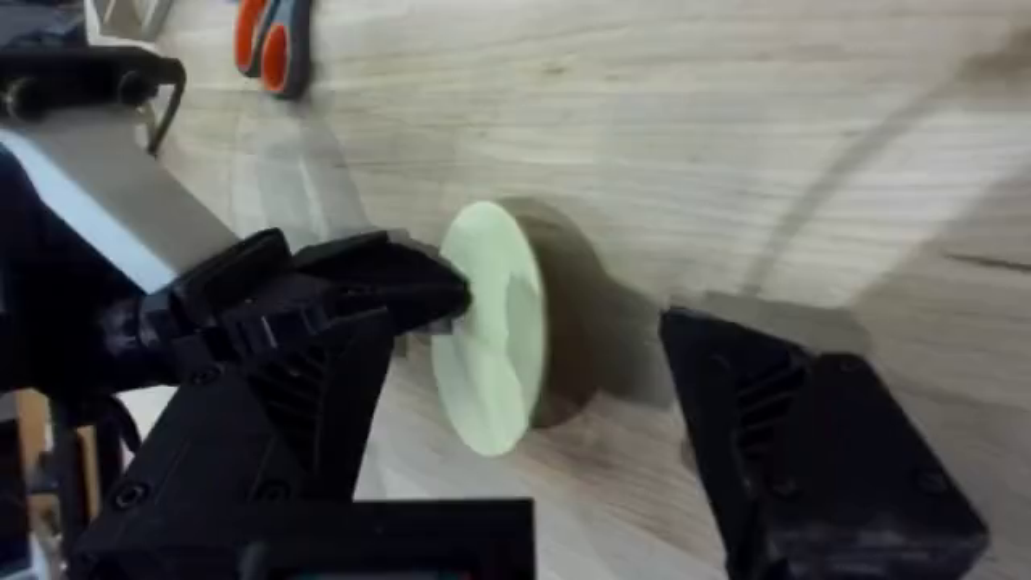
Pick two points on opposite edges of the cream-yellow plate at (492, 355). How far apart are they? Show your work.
Real size: about 11.2 cm
Opposite edges: (489, 203), (489, 455)
Apparent size = 455 - 203 = 252 px
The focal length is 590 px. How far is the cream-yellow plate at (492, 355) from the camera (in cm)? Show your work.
Distance = focal length * real size / apparent size = 590 * 11.2 / 252 = 26.2 cm
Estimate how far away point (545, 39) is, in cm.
25.8
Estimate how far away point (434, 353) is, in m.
0.321
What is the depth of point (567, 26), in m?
0.250
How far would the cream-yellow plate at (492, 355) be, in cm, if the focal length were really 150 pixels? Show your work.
Distance = focal length * real size / apparent size = 150 * 11.2 / 252 = 6.7 cm
